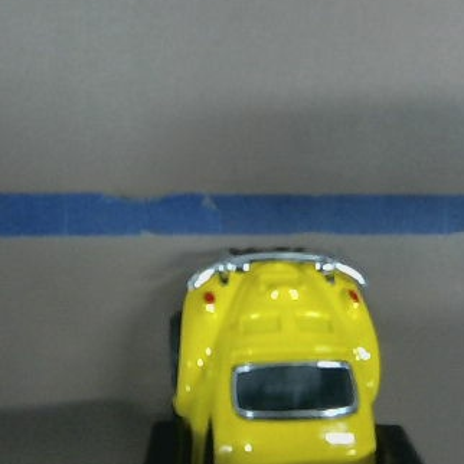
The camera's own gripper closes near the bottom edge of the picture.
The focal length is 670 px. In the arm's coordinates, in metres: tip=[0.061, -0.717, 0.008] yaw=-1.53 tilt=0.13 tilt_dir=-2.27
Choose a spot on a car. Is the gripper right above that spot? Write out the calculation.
Car: pixel (274, 346)
Where the gripper would land: (264, 430)
Offset right in the picture ≈ -0.003 m
Offset up in the picture ≈ 0.036 m
Picture right, in the arm's axes = (cos(yaw), sin(yaw)) = (cos(-1.53), sin(-1.53)) = (0.041, -0.999)
Picture up, in the arm's axes = (-sin(yaw), cos(yaw)) = (0.999, 0.041)
Move = offset right × picture right + offset up × picture up = -0.003 × (0.041, -0.999) + 0.036 × (0.999, 0.041) = (0.036, 0.004) m
New position = tip + move = (0.061, -0.717) + (0.036, 0.004) = (0.097, -0.713) m
Distance to move = √(0.036² + 0.004²) = 0.036 m
Lined up (within 0.02 m)? 0.036 ≥ 0.02, so no
